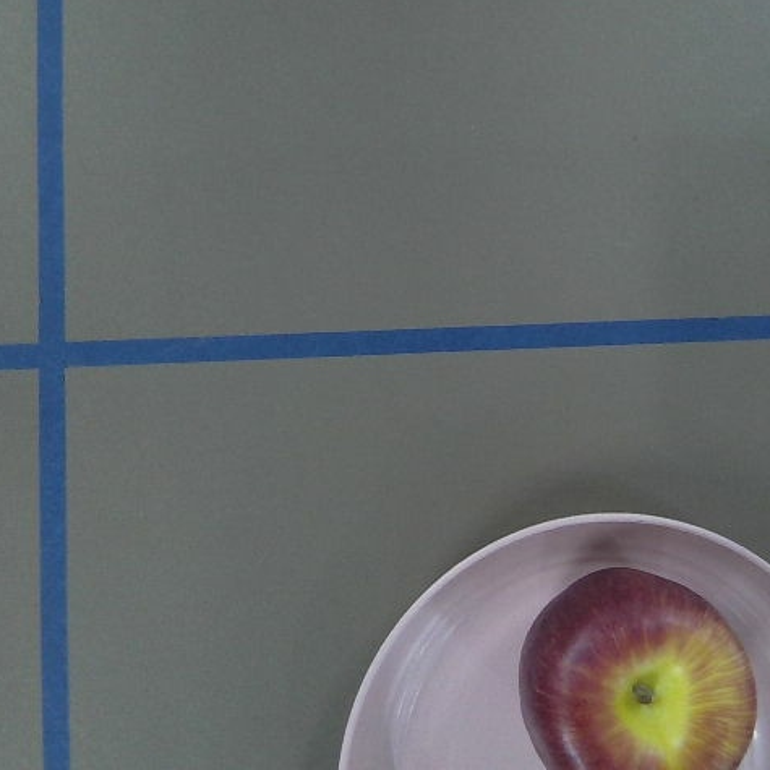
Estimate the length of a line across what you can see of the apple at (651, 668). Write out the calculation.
Actual size ≈ 7.4 cm
Opposite edges: (519, 668), (749, 668)
Size in the image = 749 - 519 = 230 px
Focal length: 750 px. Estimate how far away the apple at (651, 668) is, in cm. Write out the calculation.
Depth = focal length × actual size / size in the image = 750 × 7.4 / 230 = 24.1 cm
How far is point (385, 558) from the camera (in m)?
0.302
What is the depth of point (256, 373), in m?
0.304
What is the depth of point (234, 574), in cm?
29.9
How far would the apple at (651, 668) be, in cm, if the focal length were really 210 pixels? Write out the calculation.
Depth = focal length × actual size / size in the image = 210 × 7.4 / 230 = 6.8 cm
